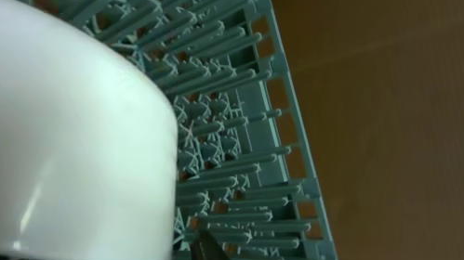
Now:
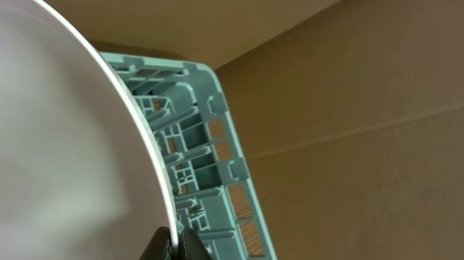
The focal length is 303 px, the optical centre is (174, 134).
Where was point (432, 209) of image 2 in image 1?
[437, 111]
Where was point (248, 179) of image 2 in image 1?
[288, 72]
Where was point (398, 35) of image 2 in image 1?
out of view
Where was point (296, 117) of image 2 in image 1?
[319, 35]
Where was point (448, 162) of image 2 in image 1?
[457, 68]
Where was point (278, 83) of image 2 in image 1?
[305, 2]
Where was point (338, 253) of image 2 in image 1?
[346, 158]
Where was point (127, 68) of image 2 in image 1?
out of view
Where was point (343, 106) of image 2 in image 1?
[367, 22]
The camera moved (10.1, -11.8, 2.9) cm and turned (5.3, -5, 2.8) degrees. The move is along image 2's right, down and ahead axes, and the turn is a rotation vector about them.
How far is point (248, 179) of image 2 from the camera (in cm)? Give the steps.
Same point in image 1: (288, 72)
Lens distortion: small
With the camera's turn undone = (288, 72) rotated by (-5.3, 5, -2.8) degrees = (315, 93)
Disparity in y = 93 − 179 = -86 px
Pixels from centre = 93 − 134 = -41 px
Depth = (focal length × move down − pixels from centre × move ahead) / disparity = (303 × (-11.8) − (-41) × 2.9) / (-86) = (-3575.4 − (-118.9)) / (-86) = -3456.5 / (-86) = 40.2 cm
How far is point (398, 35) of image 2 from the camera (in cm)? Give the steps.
Same point in image 1: out of view, so can't triangulate
Depth ≈ 41.0 cm
